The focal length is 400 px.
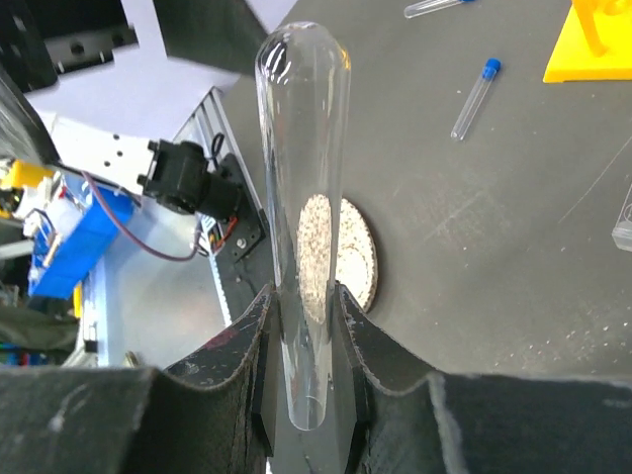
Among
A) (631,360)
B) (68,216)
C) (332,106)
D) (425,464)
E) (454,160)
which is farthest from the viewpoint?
(68,216)

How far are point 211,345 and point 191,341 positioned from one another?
0.552 m

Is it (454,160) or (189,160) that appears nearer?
(454,160)

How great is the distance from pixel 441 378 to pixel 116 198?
94.4 centimetres

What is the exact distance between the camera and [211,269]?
0.617 meters

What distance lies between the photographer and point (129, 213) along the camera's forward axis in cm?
88.8

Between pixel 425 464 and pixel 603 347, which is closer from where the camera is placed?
pixel 425 464

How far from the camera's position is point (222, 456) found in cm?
5.0

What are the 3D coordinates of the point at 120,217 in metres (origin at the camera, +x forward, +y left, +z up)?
(0.879, 0.434, 0.043)

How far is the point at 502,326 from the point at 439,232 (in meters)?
0.104

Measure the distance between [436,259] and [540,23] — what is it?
0.243 meters

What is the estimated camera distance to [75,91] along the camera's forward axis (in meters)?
0.714

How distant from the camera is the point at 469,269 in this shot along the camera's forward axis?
35.2 centimetres

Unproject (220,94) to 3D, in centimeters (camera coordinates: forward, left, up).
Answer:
(78.8, 18.9, 28.4)

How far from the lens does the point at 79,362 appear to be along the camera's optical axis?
80.1cm

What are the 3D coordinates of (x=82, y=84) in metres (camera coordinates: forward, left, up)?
(0.709, 0.420, 0.275)

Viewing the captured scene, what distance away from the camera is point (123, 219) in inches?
34.91

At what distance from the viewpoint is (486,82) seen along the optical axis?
38.9cm

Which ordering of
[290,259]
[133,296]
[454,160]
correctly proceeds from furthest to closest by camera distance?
[133,296], [454,160], [290,259]

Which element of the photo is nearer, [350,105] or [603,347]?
[603,347]

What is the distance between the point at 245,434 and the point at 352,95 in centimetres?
51.2

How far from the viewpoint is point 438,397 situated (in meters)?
0.032

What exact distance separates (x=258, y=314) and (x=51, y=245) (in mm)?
1019
